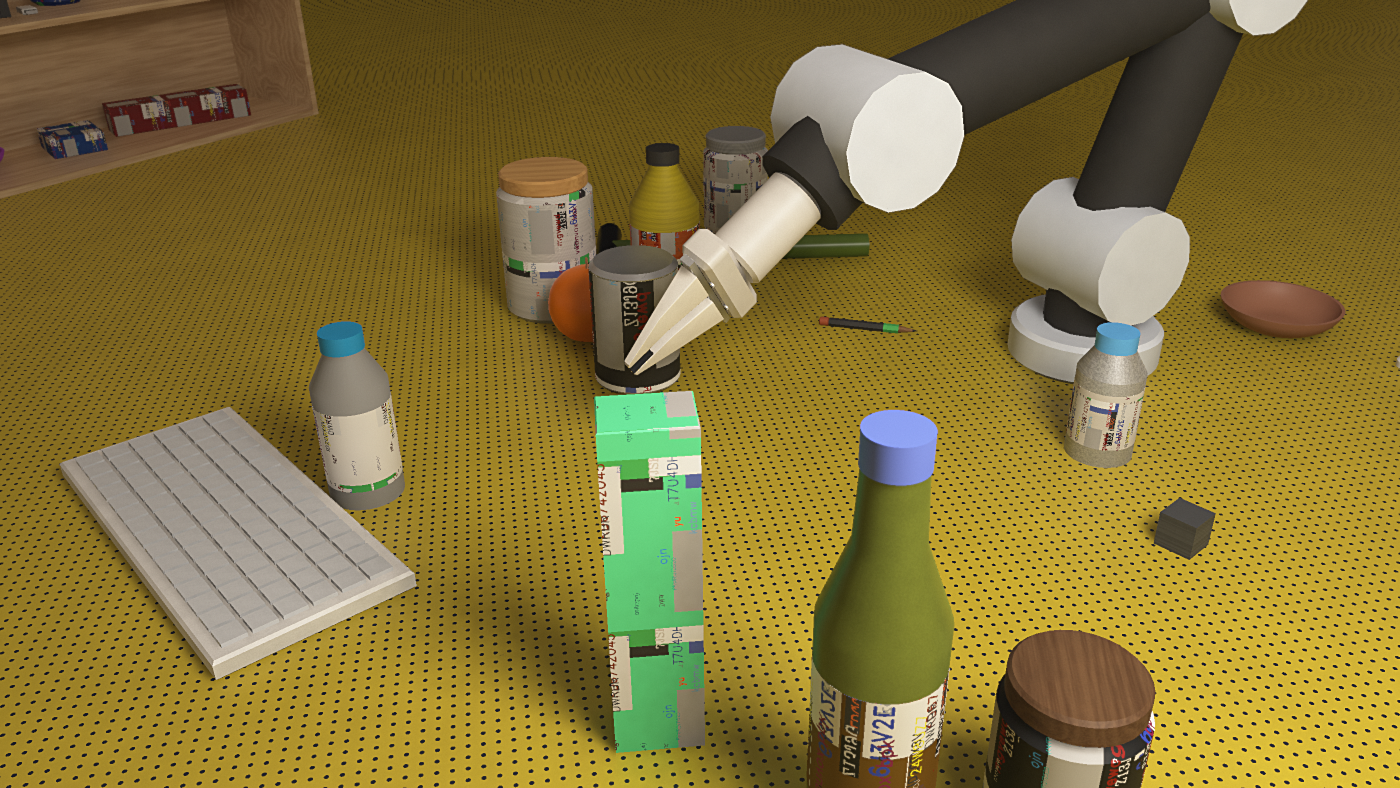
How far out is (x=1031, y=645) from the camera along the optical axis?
52.5cm

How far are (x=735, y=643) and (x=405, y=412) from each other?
394mm

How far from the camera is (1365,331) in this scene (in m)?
1.060

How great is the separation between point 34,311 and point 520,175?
0.520 meters

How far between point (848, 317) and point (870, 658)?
26.09 inches

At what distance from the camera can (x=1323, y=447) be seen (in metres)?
0.878

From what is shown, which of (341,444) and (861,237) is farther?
(861,237)

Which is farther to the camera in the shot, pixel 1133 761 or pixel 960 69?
pixel 960 69

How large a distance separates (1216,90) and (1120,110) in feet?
0.242

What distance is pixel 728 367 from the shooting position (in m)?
1.011

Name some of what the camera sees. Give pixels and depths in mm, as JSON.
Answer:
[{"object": "bowl", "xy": [1281, 308], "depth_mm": 1093}]

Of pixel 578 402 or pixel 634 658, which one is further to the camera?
pixel 578 402

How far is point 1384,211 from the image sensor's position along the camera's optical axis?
1350 mm

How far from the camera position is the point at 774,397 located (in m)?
0.960

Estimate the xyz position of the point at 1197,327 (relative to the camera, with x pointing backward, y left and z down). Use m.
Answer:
(-1.072, -0.467, -0.062)

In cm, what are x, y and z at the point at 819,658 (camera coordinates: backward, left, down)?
(-49.2, -5.1, 11.4)

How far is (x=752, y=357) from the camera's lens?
1028 millimetres

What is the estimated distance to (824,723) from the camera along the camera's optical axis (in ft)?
1.645
